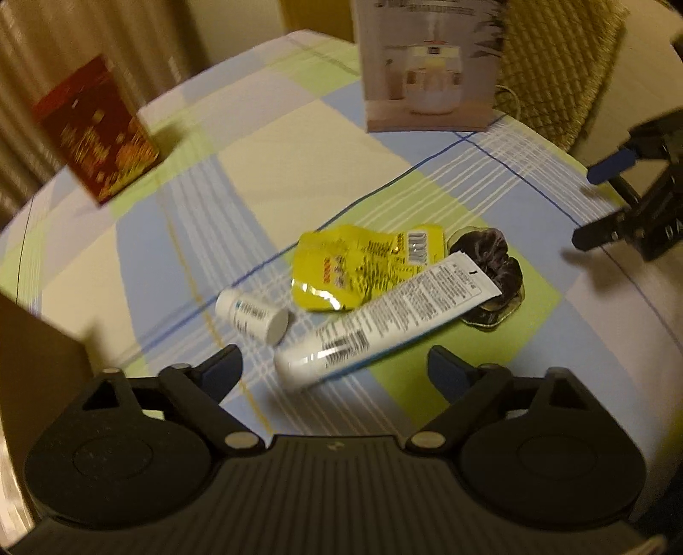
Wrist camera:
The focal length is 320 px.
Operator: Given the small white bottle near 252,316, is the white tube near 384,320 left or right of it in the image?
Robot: right
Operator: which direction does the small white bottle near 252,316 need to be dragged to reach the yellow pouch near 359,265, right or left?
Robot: right
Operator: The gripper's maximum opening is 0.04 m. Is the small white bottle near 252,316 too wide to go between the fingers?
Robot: nope
